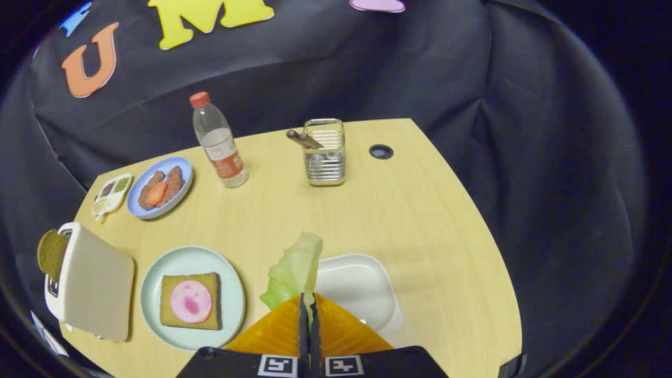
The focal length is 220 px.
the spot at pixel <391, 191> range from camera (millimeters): 415
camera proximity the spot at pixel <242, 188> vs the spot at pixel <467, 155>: spot at pixel <242, 188>
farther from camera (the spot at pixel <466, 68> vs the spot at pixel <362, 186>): spot at pixel <466, 68>
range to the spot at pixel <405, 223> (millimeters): 360
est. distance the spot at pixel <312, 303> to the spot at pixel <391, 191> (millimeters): 327
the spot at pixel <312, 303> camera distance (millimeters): 119
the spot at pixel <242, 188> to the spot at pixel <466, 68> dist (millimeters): 808
